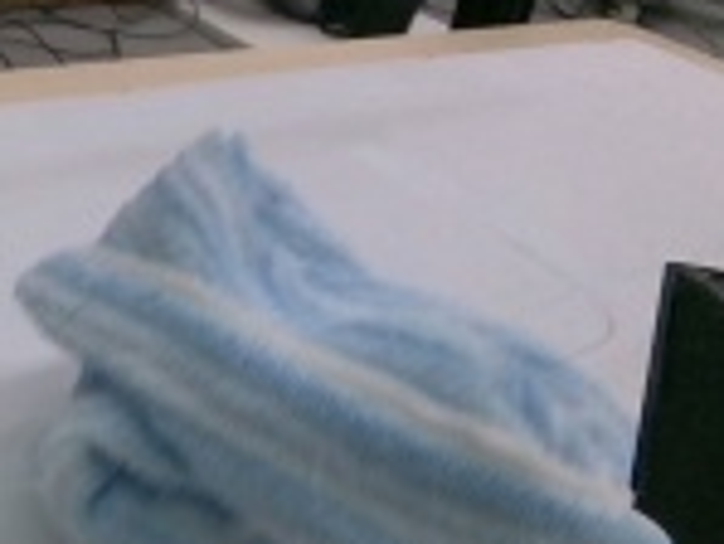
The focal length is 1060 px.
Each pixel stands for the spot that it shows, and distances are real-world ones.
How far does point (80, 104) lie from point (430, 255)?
167mm

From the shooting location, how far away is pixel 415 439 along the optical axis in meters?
0.193

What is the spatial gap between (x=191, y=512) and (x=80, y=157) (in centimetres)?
22.6

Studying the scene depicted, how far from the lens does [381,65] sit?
58.2 cm

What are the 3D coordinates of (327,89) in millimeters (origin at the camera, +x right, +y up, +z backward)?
(-19, 91, -533)

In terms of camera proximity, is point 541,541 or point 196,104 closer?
point 541,541

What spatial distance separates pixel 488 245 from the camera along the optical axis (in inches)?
16.65

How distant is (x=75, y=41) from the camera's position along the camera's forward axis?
231.9cm

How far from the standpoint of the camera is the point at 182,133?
44.6cm

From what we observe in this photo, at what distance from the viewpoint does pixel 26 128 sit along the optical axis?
0.414 metres

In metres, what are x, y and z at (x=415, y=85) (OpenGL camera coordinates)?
(0.025, 0.098, -0.567)

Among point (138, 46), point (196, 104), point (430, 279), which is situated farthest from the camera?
point (138, 46)

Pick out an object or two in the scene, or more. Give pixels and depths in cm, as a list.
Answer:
- towel (347,488): 19.5 cm

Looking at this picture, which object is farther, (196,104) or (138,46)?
(138,46)

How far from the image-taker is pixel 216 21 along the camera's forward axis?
2.559 meters

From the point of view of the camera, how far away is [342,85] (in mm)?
543

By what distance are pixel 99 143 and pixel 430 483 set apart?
269 mm

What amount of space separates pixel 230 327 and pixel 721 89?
0.546 m
